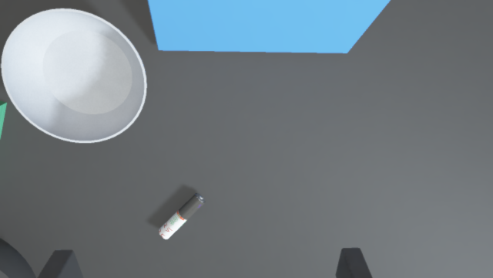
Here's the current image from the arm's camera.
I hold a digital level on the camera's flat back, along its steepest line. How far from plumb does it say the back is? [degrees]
about 67 deg
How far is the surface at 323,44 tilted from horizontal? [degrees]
about 52 deg
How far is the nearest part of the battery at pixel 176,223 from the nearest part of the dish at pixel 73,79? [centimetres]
about 7.7 cm
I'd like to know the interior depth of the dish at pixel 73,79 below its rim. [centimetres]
about 2.3 cm
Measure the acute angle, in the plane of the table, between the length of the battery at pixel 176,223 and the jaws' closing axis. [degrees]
about 45 deg
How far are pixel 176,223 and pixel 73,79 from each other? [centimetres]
about 12.6 cm
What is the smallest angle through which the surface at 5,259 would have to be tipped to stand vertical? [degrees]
about 8 deg
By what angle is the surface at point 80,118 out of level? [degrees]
about 54 deg
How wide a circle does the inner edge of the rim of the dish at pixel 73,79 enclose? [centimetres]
about 7.6 cm
